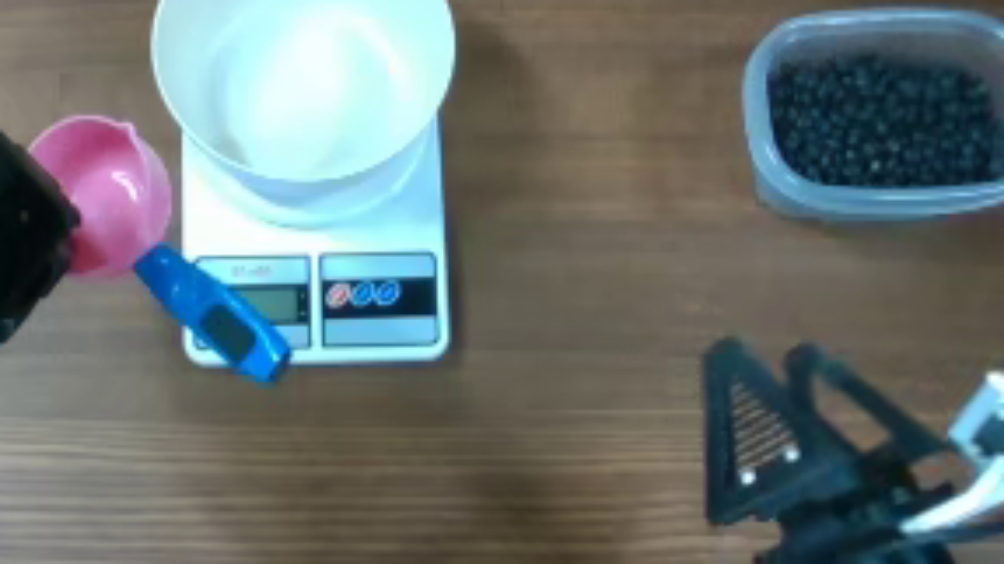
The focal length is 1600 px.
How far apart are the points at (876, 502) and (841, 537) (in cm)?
2.1
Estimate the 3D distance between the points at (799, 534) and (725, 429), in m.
0.075
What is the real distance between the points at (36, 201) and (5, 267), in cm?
3.0
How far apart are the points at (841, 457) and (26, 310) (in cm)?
34.0
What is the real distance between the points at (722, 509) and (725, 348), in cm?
7.2
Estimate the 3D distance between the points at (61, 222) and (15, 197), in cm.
2.2
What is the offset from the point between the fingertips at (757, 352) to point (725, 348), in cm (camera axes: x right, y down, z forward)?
-2.7, -0.3, -4.4
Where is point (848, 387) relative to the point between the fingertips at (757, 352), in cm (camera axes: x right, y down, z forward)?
5.0, 1.7, 2.1
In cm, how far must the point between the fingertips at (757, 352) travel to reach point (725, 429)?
6.7
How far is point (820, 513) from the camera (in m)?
0.731
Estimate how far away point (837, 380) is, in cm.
77.0
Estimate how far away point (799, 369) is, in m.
0.782
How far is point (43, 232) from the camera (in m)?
0.637
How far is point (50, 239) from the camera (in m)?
0.636
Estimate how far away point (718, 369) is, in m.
0.702
